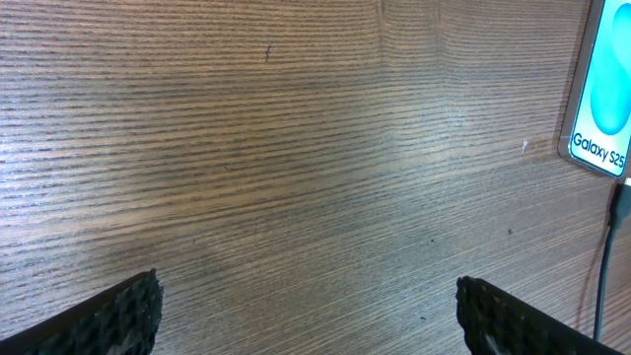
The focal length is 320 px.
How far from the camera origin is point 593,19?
21.9 cm

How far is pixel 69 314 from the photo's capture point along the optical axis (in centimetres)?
6.6

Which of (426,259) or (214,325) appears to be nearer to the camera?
(214,325)

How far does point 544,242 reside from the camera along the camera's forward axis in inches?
8.60

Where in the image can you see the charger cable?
[602,281]

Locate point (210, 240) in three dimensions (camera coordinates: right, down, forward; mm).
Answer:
(-43, 25, 129)

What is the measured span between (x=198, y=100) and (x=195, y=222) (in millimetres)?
48

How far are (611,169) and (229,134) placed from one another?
0.272 metres

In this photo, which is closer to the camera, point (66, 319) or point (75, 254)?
point (66, 319)

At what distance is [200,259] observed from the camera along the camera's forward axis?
5.05 inches

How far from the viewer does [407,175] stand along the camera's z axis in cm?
16.7

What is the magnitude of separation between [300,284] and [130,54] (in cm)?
11.5

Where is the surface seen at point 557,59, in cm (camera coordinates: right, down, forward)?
(16.2, -8.0, 21.2)

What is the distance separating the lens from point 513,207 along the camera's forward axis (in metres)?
0.202

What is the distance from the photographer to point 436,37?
0.169 m

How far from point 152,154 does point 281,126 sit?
0.170 feet

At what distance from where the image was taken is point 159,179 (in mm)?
120
